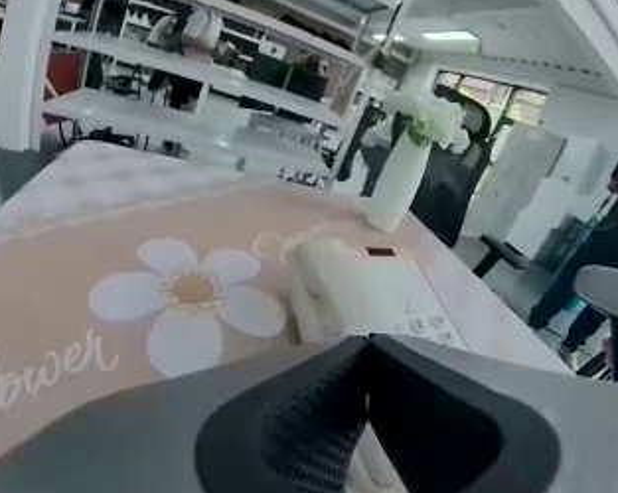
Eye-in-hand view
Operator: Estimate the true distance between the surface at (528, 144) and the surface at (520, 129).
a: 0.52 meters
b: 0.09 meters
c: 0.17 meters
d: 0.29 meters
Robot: d
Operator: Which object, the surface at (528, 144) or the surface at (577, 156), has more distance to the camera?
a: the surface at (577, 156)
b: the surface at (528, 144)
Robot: b
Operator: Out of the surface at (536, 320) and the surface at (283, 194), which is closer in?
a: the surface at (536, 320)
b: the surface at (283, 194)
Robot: b
